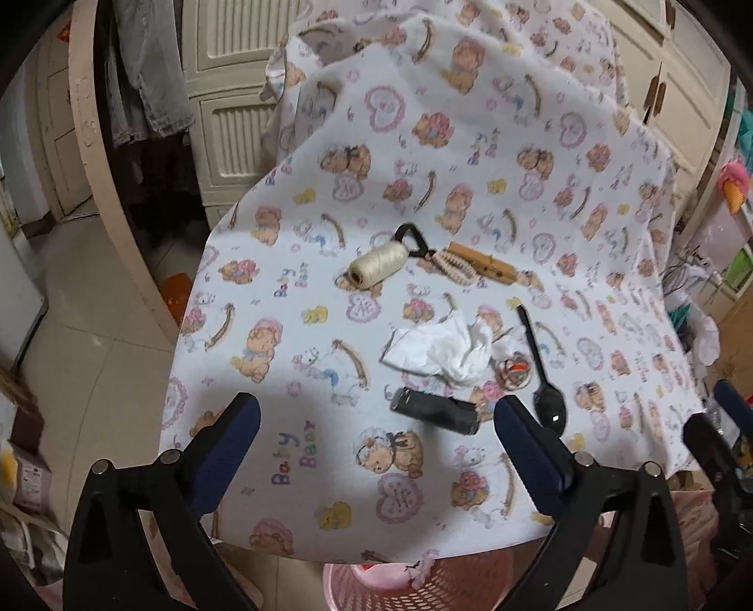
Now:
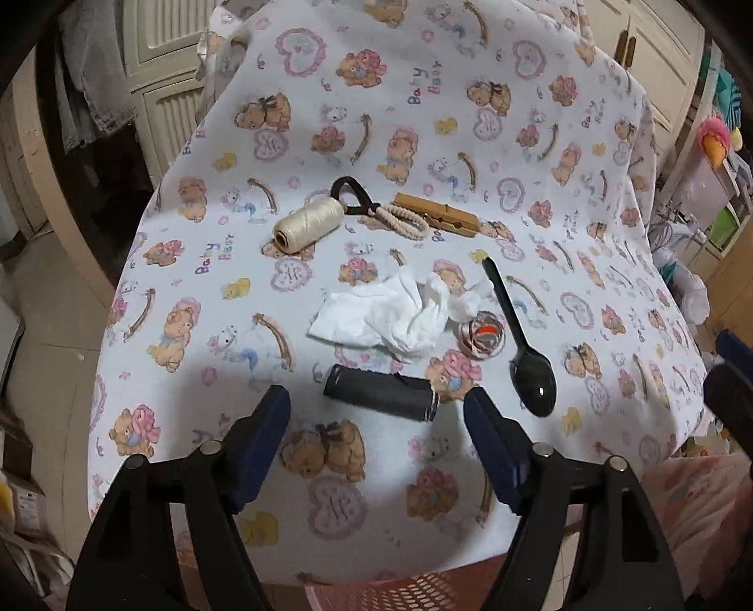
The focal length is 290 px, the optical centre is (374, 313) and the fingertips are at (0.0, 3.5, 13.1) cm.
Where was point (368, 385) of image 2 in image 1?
[429, 405]
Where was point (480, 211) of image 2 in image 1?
[517, 261]
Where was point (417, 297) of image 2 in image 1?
[467, 337]
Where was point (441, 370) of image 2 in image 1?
[481, 396]
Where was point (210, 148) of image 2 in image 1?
[293, 184]
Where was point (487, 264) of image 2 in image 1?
[520, 310]
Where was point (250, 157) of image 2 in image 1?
[328, 197]
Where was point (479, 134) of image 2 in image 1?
[523, 194]
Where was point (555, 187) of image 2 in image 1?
[582, 241]
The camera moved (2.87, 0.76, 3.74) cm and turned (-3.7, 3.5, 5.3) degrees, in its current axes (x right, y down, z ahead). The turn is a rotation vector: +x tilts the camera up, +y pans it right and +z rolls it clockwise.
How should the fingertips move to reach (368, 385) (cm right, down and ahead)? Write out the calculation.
Same point in image 1: (429, 405)
Lens distortion: too large to triangulate
Depth by eye ≈ 12.3 cm
Right of the camera = (x - centre x) × depth / focal length = (368 - 374) × 12.3 / 290 = -0.3 cm
Down from the camera = (y - centre y) × depth / focal length = (385 - 313) × 12.3 / 290 = 3.1 cm
From the fingertips = (right, down, depth) - fingertips = (-0.3, 3.1, 12.3) - (0.0, 3.5, 13.1) = (-0.3, -0.4, -0.8) cm
Between the fingers? yes
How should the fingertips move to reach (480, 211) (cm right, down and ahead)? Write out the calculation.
Same point in image 1: (517, 261)
Lens distortion: too large to triangulate
Depth by eye ≈ 23.4 cm
Right of the camera ≈ 9.4 cm
Down from the camera ≈ -9.1 cm
From the fingertips = (right, down, depth) - fingertips = (9.4, -9.1, 23.4) - (0.0, 3.5, 13.1) = (9.4, -12.6, 10.3) cm
Between the fingers? no
